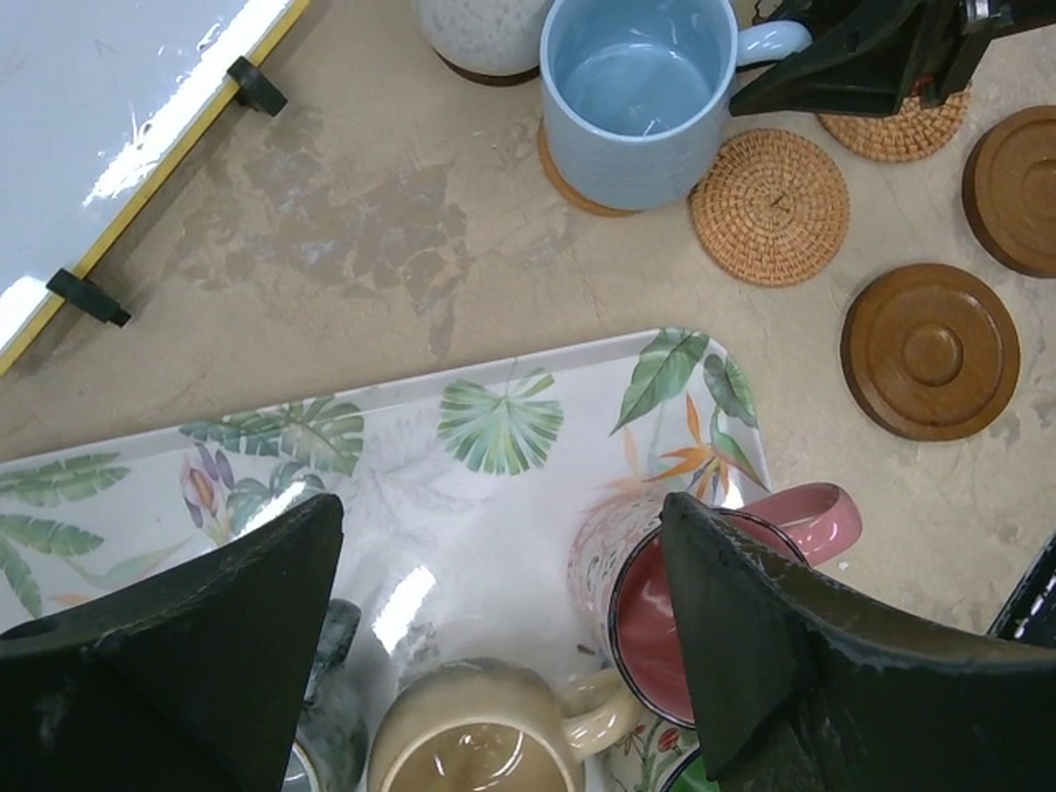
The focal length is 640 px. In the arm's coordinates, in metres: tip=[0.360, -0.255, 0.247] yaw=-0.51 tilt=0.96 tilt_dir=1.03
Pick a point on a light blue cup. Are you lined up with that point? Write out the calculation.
Light blue cup: at (636, 70)
Where the gripper would land if lowered vertically: (502, 494)
Offset right in the image ≈ 0.074 m
Offset up in the image ≈ 0.238 m
Image right, in the arm's axes = (cos(yaw), sin(yaw)) = (cos(-0.51), sin(-0.51)) = (0.873, -0.488)
Image up, in the arm's axes = (-sin(yaw), cos(yaw)) = (0.488, 0.873)
Move = offset right · image right + offset up · image up = 0.074 · (0.873, -0.488) + 0.238 · (0.488, 0.873) = (0.181, 0.172) m
New position = tip + move = (0.360, -0.255) + (0.181, 0.172) = (0.541, -0.083) m
Distance to move = √(0.181² + 0.172²) = 0.250 m
Lined up (within 0.02 m)? 0.250 ≥ 0.02, so no
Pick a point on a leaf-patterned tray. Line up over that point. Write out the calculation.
Leaf-patterned tray: at (467, 474)
Where the gripper would land if lowered vertically: (502, 494)
Offset right in the image ≈ -0.020 m
Offset up in the image ≈ 0.011 m
Image right, in the arm's axes = (cos(yaw), sin(yaw)) = (cos(-0.51), sin(-0.51)) = (0.873, -0.488)
Image up, in the arm's axes = (-sin(yaw), cos(yaw)) = (0.488, 0.873)
Move = offset right · image right + offset up · image up = -0.020 · (0.873, -0.488) + 0.011 · (0.488, 0.873) = (-0.012, 0.019) m
New position = tip + move = (0.360, -0.255) + (-0.012, 0.019) = (0.348, -0.236) m
Distance to move = √((-0.012)² + 0.019²) = 0.022 m
Lined up before the move (within 0.02 m)? 0.022 ≥ 0.02, so no
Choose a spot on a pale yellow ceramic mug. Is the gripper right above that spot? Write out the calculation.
Pale yellow ceramic mug: at (434, 743)
Where the gripper would land if lowered vertically: (502, 494)
Offset right in the image ≈ -0.029 m
Offset up in the image ≈ -0.108 m
Image right, in the arm's axes = (cos(yaw), sin(yaw)) = (cos(-0.51), sin(-0.51)) = (0.873, -0.488)
Image up, in the arm's axes = (-sin(yaw), cos(yaw)) = (0.488, 0.873)
Move = offset right · image right + offset up · image up = -0.029 · (0.873, -0.488) + (-0.108) · (0.488, 0.873) = (-0.078, -0.080) m
New position = tip + move = (0.360, -0.255) + (-0.078, -0.080) = (0.282, -0.335) m
Distance to move = √((-0.078)² + (-0.080)²) = 0.112 m
Lined up (within 0.02 m)? 0.112 ≥ 0.02, so no
